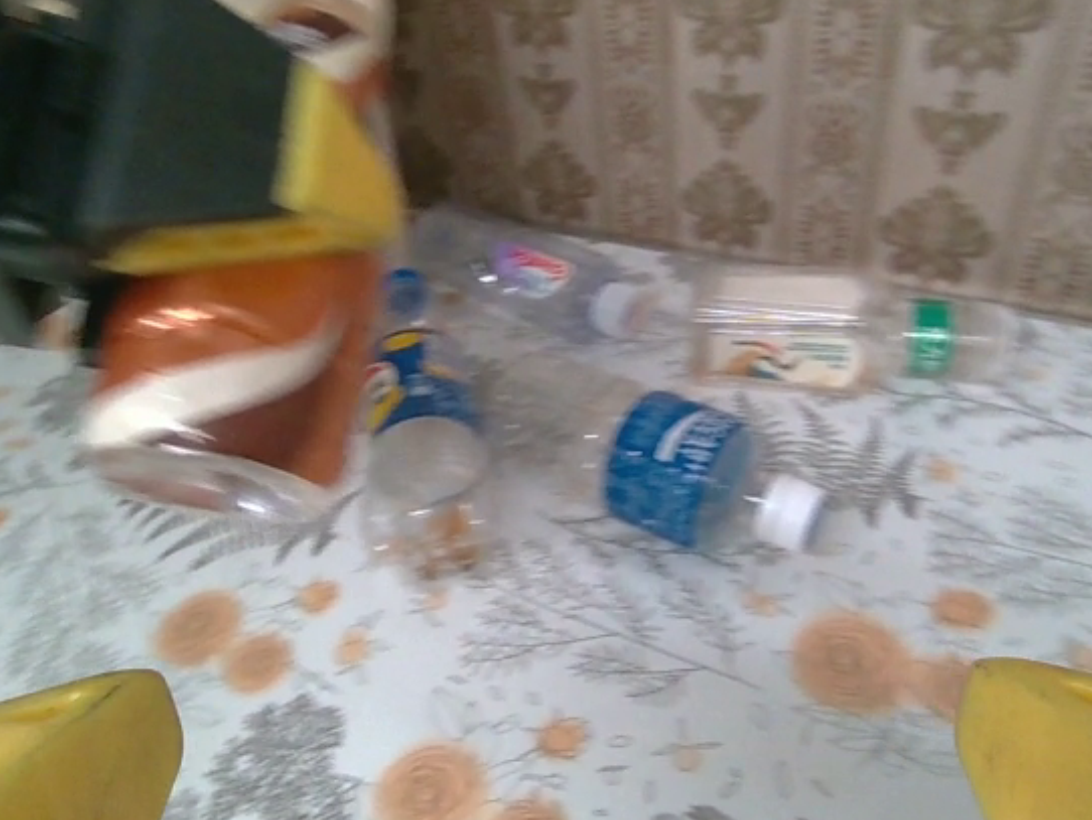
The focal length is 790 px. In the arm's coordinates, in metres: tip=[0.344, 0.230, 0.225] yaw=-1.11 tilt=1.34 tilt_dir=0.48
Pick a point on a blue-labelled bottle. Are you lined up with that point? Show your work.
Blue-labelled bottle: pixel (681, 470)
Where the gripper would land, going straight down: below the image
Error right in the image ≈ 0.035 m
Error up in the image ≈ 0.188 m
Image right, in the arm's axes = (cos(yaw), sin(yaw)) = (cos(-1.11), sin(-1.11)) = (0.445, -0.896)
Image up, in the arm's axes = (-sin(yaw), cos(yaw)) = (0.896, 0.445)
Move = error right · image right + error up · image up = 0.035 · (0.445, -0.896) + 0.188 · (0.896, 0.445) = (0.184, 0.052) m
New position = tip + move = (0.344, 0.230) + (0.184, 0.052) = (0.528, 0.282) m
Distance to move = √(0.184² + 0.052²) = 0.191 m
Lined up (within 0.02 m)? 0.191 ≥ 0.02, so no
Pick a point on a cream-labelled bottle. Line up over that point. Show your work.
Cream-labelled bottle: pixel (796, 333)
Where the gripper would land, going straight down: below the image
Error right in the image ≈ 0.109 m
Error up in the image ≈ 0.292 m
Image right, in the arm's axes = (cos(yaw), sin(yaw)) = (cos(-1.11), sin(-1.11)) = (0.445, -0.896)
Image up, in the arm's axes = (-sin(yaw), cos(yaw)) = (0.896, 0.445)
Move = error right · image right + error up · image up = 0.109 · (0.445, -0.896) + 0.292 · (0.896, 0.445) = (0.310, 0.032) m
New position = tip + move = (0.344, 0.230) + (0.310, 0.032) = (0.654, 0.262) m
Distance to move = √(0.310² + 0.032²) = 0.312 m
Lined up before moving (within 0.02 m)? 0.312 ≥ 0.02, so no
